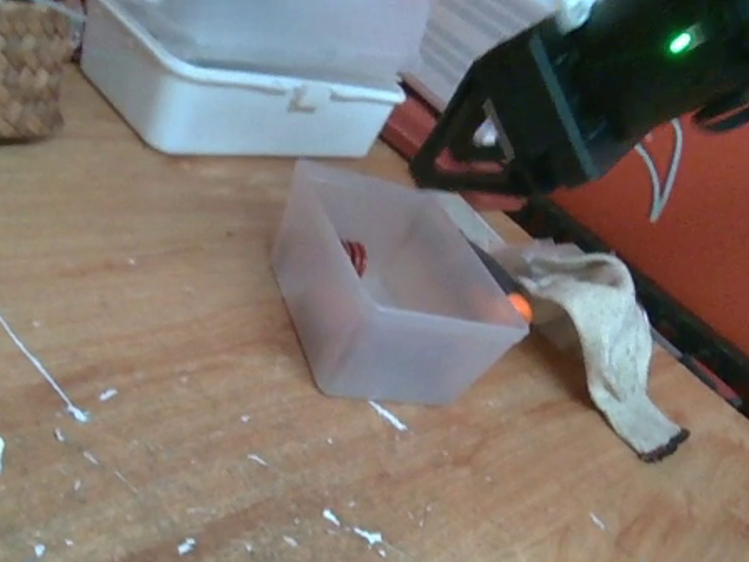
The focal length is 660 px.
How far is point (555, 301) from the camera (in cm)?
45.0
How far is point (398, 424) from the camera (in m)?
0.375
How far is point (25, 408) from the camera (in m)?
0.282
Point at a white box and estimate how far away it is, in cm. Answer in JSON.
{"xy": [184, 109], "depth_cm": 46.7}
